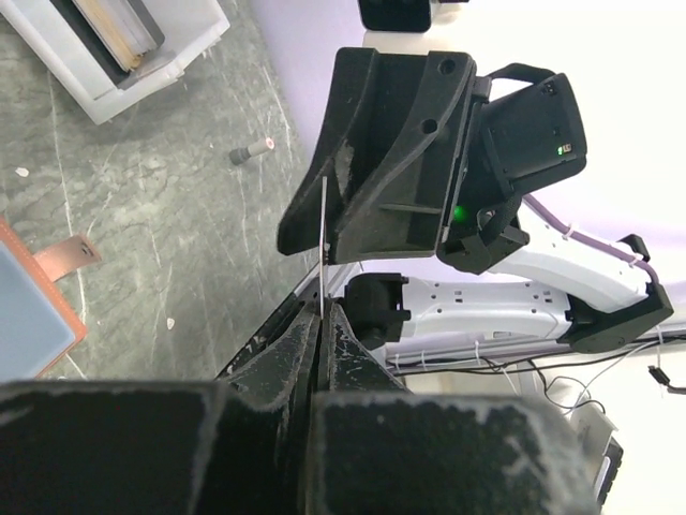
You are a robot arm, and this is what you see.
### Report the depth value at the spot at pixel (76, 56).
291 mm

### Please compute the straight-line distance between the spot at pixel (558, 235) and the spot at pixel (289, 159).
421 mm

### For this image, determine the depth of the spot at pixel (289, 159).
666 mm

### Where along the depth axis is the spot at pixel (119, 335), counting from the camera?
322 mm

